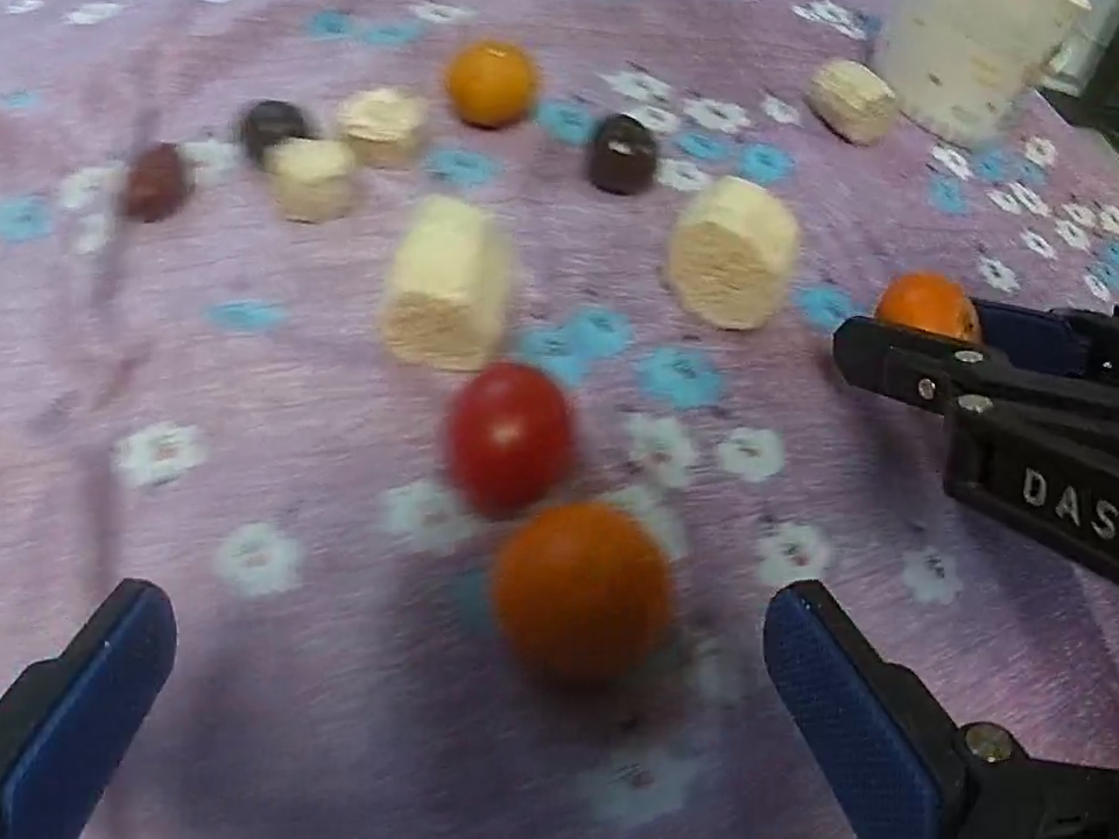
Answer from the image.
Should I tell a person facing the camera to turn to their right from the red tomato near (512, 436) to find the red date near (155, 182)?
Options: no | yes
yes
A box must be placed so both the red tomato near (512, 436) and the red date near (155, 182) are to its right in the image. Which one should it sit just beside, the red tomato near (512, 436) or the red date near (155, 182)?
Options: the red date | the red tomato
the red date
